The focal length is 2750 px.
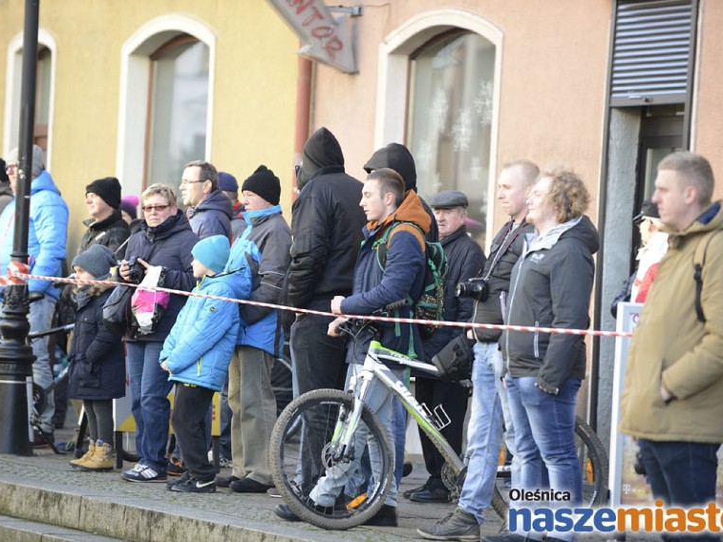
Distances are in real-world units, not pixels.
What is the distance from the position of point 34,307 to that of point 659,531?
11038 millimetres

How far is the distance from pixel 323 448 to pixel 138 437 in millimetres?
3297

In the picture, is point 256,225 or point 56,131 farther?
point 56,131

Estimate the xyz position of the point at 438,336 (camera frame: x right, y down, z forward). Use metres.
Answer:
(0.48, 0.41, 17.13)

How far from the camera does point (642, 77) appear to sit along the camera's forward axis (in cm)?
1970

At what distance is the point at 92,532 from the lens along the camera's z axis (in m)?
15.6

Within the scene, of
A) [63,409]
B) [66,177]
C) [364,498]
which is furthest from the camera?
[66,177]

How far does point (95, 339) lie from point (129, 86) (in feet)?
38.4

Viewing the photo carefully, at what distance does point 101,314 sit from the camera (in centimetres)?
1790

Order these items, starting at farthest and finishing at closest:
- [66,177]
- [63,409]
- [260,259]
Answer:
1. [66,177]
2. [63,409]
3. [260,259]

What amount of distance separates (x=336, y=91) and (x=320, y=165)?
8727 millimetres

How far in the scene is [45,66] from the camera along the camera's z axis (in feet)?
106

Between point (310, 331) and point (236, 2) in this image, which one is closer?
point (310, 331)

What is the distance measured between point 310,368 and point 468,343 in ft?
3.15

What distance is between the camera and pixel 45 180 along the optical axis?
22.2 meters

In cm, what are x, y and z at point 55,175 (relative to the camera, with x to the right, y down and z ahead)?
(-342, -108, 3080)

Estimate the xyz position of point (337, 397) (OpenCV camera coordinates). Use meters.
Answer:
(-0.12, 0.66, 14.30)

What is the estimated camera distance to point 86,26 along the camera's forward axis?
99.1ft

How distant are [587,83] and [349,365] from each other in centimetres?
574

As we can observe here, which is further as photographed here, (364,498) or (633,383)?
(364,498)

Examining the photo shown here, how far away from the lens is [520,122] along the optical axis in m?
21.3

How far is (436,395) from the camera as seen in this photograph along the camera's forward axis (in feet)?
58.0

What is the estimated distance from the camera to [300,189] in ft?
52.9
